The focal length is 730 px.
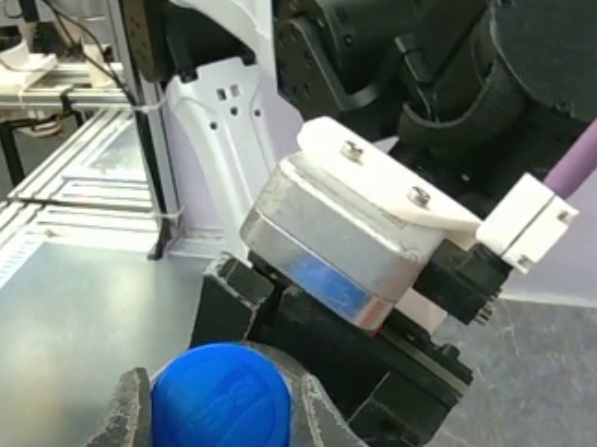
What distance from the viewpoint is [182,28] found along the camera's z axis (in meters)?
0.499

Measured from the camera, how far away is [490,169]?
0.802 ft

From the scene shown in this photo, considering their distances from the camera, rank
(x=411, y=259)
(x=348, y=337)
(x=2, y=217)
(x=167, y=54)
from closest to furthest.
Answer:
(x=411, y=259), (x=348, y=337), (x=167, y=54), (x=2, y=217)

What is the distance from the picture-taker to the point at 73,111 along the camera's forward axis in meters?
1.327

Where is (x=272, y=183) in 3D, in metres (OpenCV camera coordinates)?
(-0.006, -0.009, 0.177)

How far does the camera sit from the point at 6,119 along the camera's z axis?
68.76 inches

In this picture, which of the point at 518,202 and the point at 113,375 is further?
the point at 113,375

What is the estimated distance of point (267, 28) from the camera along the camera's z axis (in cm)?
35.0

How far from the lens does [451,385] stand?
0.720 feet

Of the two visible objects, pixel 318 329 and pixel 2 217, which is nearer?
pixel 318 329

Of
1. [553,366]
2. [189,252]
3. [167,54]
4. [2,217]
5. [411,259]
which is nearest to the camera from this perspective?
[411,259]

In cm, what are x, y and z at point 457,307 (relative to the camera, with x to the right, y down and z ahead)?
(3.7, 2.0, 17.2)

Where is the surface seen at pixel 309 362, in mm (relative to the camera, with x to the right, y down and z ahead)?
(4, 45, 233)

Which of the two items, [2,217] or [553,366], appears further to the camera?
[2,217]

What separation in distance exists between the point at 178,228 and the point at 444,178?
0.685 m

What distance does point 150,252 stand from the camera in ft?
2.904

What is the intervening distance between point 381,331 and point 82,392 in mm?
542

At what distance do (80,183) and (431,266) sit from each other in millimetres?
965

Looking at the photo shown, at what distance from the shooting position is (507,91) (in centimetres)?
21.9

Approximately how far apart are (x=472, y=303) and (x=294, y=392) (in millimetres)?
58

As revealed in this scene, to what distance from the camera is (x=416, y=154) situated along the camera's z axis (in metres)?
0.269

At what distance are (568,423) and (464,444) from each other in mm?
92

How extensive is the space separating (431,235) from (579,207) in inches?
25.97
